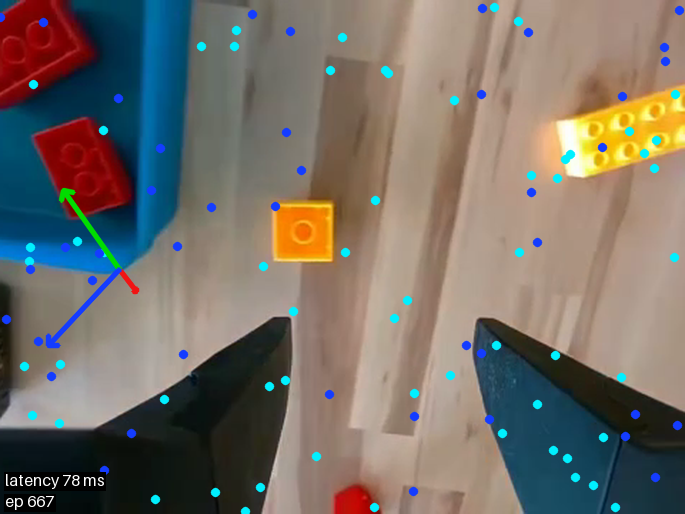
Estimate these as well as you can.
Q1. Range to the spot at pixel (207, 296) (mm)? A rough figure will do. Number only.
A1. 292

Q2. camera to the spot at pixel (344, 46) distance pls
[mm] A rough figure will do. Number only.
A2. 257

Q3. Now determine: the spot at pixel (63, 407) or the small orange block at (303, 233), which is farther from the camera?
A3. spot at pixel (63, 407)

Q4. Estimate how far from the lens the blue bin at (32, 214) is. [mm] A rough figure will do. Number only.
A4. 281

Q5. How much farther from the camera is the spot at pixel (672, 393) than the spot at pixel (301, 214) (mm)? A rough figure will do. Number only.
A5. 42

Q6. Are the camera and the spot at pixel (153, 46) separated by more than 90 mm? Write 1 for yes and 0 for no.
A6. 1

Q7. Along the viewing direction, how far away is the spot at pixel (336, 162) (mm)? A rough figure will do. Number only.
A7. 272

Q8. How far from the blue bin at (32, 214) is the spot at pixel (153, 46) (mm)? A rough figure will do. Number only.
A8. 150

